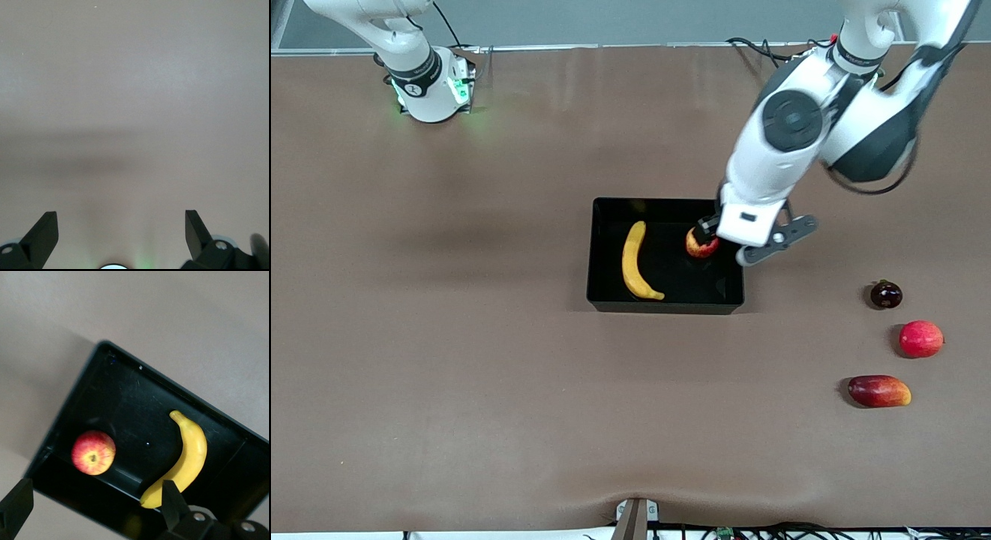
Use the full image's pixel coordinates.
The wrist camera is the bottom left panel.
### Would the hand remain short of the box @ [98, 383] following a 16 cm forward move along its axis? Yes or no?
Yes

